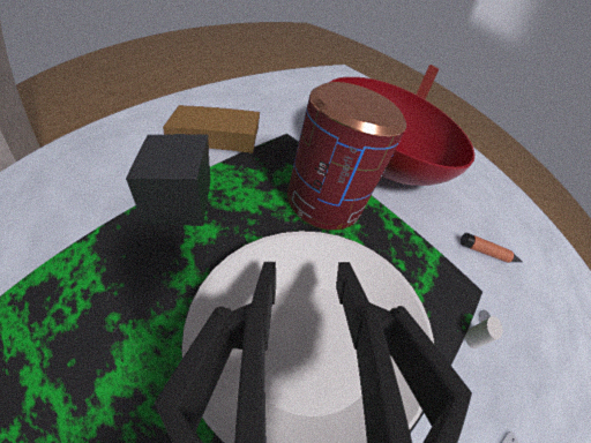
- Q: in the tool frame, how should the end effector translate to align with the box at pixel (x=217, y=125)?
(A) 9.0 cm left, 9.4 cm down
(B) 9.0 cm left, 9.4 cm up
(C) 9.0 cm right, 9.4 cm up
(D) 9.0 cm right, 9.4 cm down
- B
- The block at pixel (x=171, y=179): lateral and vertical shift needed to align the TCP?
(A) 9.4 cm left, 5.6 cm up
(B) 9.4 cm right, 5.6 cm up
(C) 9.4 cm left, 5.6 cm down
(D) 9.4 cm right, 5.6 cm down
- A
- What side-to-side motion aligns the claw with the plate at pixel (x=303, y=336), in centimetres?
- 0.2 cm left
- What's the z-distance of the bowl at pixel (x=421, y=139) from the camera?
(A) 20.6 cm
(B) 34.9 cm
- B
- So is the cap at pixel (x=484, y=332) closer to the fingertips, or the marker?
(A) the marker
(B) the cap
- B
